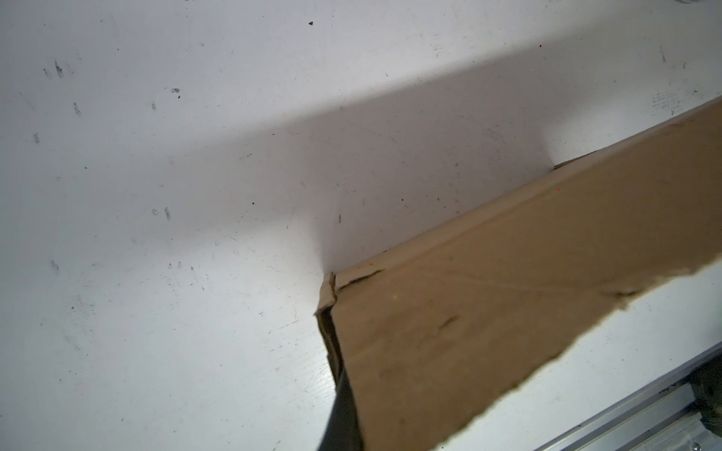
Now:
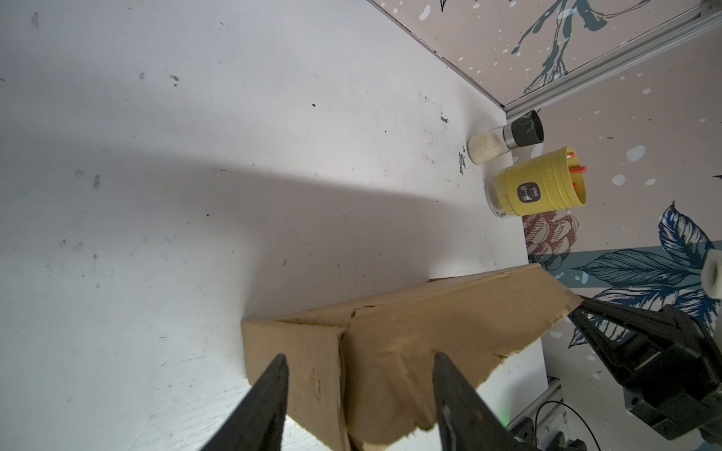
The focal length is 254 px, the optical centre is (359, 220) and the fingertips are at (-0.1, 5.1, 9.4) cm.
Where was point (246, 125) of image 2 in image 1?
[250, 96]
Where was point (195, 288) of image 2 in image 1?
[269, 268]
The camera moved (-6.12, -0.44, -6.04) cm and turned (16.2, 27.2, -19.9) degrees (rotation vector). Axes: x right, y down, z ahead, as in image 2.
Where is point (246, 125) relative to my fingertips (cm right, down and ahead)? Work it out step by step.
Match in image 1: (250, 96)
Lens distortion: small
Without the rotation = (250, 96) rotated by (-16.2, -27.2, 19.9) degrees = (144, 93)
Parallax in x = 144 - 246 = -102 px
Pixels from centre = 144 - 359 = -215 px
Depth = (focal length * move right - pixels from centre * move ahead) / parallax = (254 * (-6.12) - (-215) * (-6.04)) / (-102) = (-1554.48 - 1298.6) / (-102) = -2853.08 / (-102) = 28.0 cm
Right of the camera ~ -12.4 cm
Down from the camera ~ -9.7 cm
From the fingertips = (right, down, depth) - fingertips = (-12.4, -9.7, 28.0) - (-0.1, 5.1, 9.4) = (-12.3, -14.8, 18.6) cm
Between the fingers? no
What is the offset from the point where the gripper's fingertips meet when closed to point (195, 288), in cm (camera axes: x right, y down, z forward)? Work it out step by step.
Match in image 1: (269, 268)
Lens distortion: small
Without the rotation = (269, 268) rotated by (-16.2, -27.2, 19.9) degrees = (33, 305)
Parallax in x = 33 - 195 = -162 px
Pixels from centre = 33 - 359 = -326 px
Depth = (focal length * move right - pixels from centre * move ahead) / parallax = (254 * (-6.12) - (-326) * (-6.04)) / (-162) = (-1554.48 - 1969.04) / (-162) = -3523.52 / (-162) = 21.8 cm
Right of the camera ~ -14.1 cm
Down from the camera ~ 5.4 cm
From the fingertips = (right, down, depth) - fingertips = (-14.1, 5.4, 21.8) - (-0.1, 5.1, 9.4) = (-14.0, 0.3, 12.4) cm
Between the fingers? no
